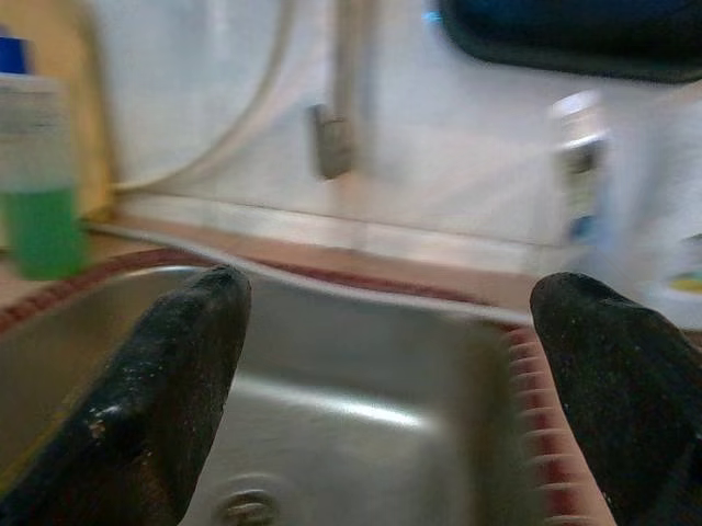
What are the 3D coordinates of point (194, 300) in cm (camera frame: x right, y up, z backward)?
(-2.7, -0.7, -7.8)

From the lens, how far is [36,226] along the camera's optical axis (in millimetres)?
378

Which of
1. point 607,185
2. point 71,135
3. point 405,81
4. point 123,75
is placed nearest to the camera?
point 607,185

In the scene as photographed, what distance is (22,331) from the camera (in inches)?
13.88

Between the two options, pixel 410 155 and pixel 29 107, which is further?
pixel 410 155

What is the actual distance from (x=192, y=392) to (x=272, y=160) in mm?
451

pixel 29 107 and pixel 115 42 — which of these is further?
pixel 115 42

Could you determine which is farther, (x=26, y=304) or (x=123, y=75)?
(x=123, y=75)

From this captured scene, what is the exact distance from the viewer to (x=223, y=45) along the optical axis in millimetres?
462

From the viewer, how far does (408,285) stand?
1.458 ft

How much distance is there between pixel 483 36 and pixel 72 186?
0.389 meters

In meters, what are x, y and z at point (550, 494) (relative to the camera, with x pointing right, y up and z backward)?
(0.106, -0.123, -0.229)

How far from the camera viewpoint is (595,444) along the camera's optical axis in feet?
0.255

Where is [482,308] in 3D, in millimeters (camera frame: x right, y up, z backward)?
(121, -44, -398)

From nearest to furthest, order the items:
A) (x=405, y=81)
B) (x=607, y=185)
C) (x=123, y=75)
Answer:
1. (x=607, y=185)
2. (x=405, y=81)
3. (x=123, y=75)

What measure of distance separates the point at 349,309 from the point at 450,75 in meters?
0.252

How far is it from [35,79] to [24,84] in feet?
0.037

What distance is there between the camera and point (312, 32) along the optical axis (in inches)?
17.22

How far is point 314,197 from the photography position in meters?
0.502

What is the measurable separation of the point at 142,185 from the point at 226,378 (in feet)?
1.702

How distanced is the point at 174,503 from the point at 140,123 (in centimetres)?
53.6

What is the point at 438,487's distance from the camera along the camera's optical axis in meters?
0.397

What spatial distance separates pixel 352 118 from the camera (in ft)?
1.494
